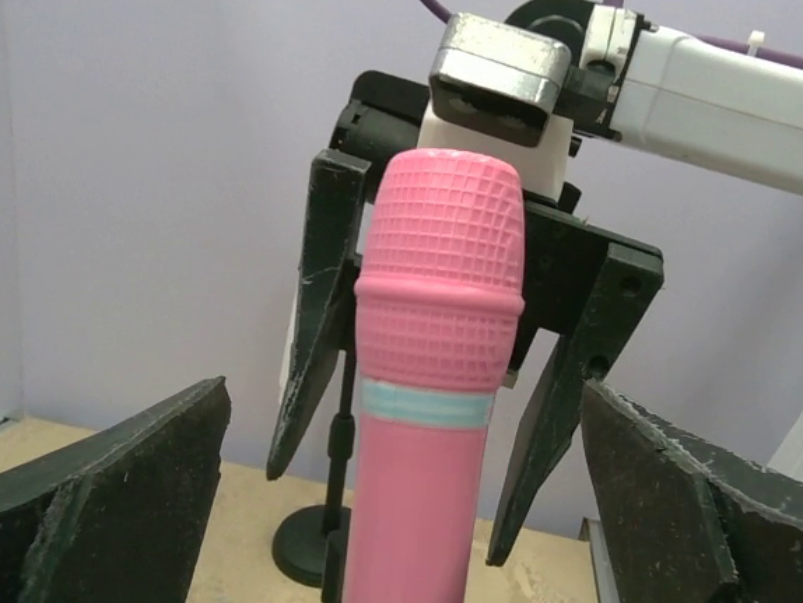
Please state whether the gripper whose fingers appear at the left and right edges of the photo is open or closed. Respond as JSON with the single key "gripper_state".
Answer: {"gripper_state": "open"}
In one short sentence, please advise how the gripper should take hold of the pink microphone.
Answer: Grasp it gently but firmly around its smooth handle.
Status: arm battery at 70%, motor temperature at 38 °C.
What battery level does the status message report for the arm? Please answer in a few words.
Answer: 70%
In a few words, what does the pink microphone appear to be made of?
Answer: Smooth, moulded plastic
